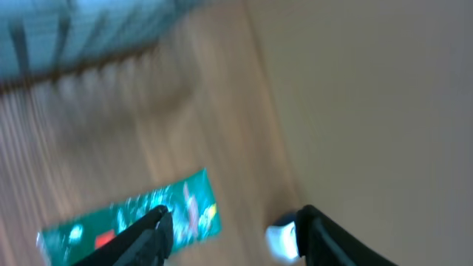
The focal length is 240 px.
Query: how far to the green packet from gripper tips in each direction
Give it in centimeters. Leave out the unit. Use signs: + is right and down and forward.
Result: [-25.9, 23.8, 18.6]
